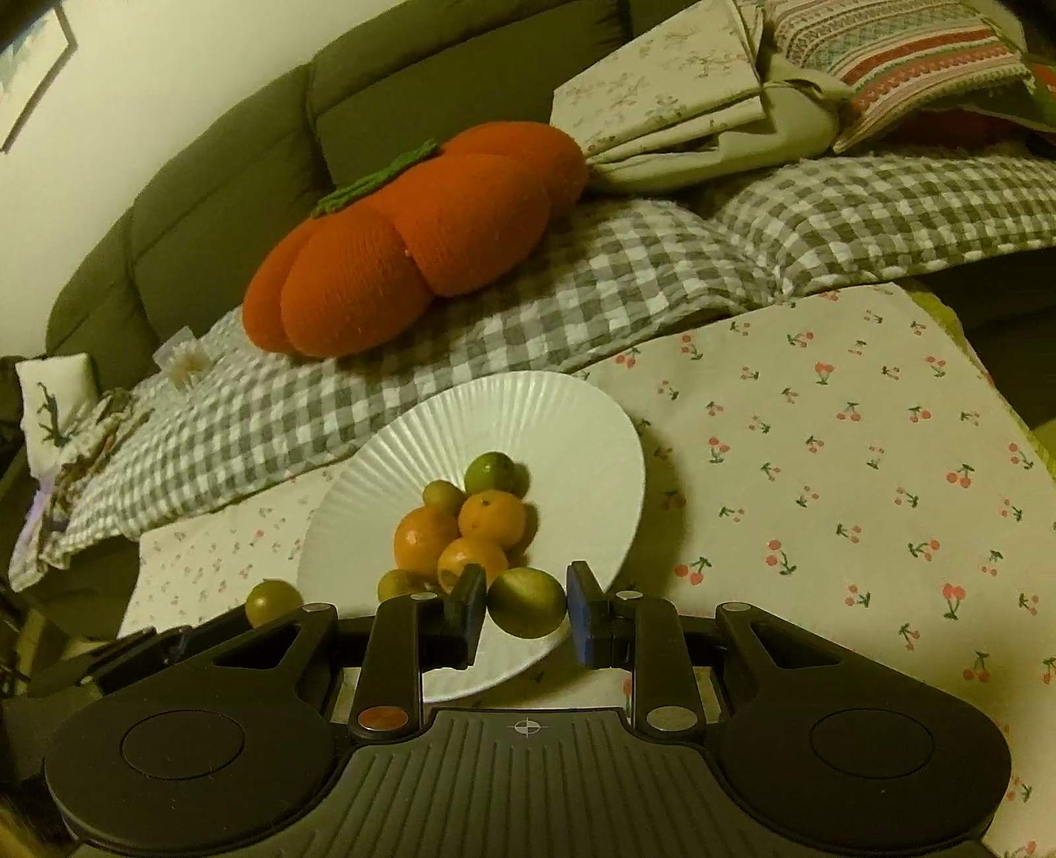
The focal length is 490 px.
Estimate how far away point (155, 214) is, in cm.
76.8
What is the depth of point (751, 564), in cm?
20.9
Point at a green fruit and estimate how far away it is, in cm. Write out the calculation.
Position in the image: (526, 600)
Endpoints: (526, 567), (526, 638)
Apparent size = 638 − 567 = 71 px
True size ≈ 2.0 cm
Depth = focal length × true size / apparent size = 490 × 2.0 / 71 = 13.8 cm
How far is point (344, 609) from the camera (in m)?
0.250
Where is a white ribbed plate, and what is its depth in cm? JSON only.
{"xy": [577, 445], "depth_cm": 26.9}
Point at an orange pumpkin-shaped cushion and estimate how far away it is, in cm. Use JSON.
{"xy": [470, 216], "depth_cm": 31.9}
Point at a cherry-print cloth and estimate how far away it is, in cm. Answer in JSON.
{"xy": [841, 478], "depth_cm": 21.4}
